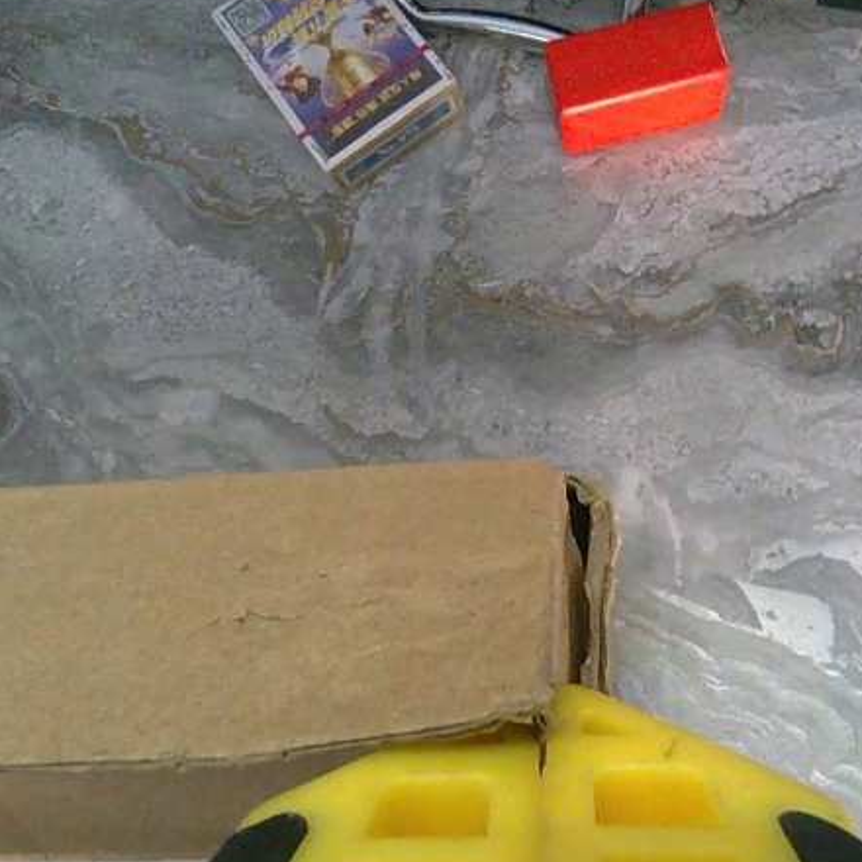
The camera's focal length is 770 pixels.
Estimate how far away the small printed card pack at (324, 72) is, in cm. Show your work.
Real size: about 5.8 cm
Edges: (278, 106), (402, 16)
Size in pixels = sqrt((402 - 278)^2 + (106 - 16)^2) = 153 px
Distance = focal length * real size / size in pixels = 770 * 5.8 / 153 = 29.2 cm
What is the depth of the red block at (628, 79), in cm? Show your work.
Real size: about 6.0 cm
Edges: (555, 98), (725, 56)
Size in pixels = sqrt((725 - 555)^2 + (98 - 56)^2) = 175 px
Distance = focal length * real size / size in pixels = 770 * 6.0 / 175 = 26.4 cm
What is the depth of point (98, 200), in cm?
31.1
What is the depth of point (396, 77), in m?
0.285
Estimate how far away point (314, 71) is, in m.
0.289
